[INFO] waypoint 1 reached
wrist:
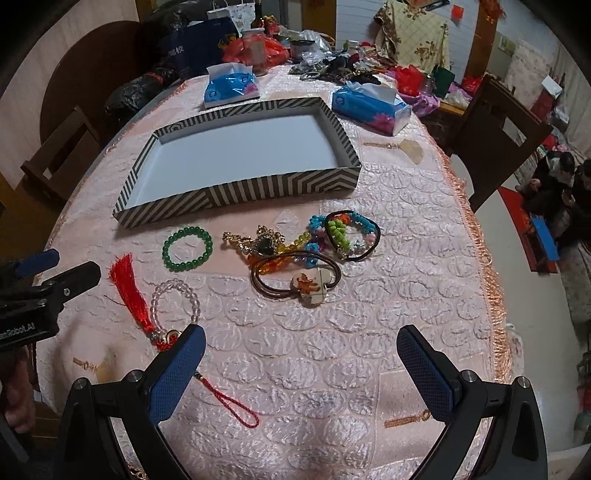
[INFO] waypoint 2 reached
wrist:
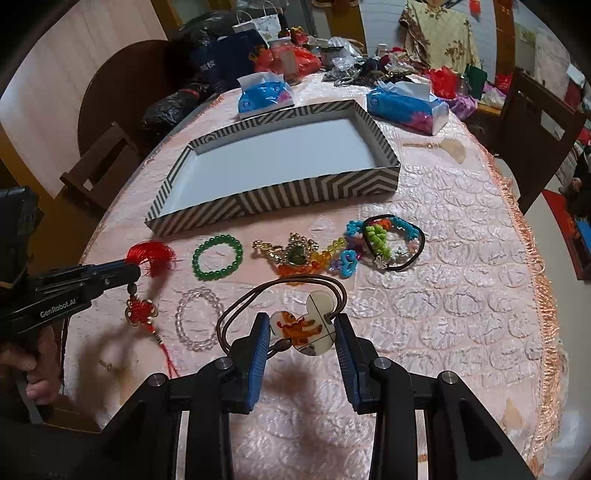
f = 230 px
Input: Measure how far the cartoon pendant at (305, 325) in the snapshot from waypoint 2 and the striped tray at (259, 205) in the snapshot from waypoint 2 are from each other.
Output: 17.1 centimeters.
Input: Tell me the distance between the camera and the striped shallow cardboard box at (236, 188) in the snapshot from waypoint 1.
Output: 24.0 centimeters.
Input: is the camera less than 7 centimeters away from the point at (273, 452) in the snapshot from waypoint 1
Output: No.
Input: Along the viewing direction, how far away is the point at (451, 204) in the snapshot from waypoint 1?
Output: 26.1 centimeters.
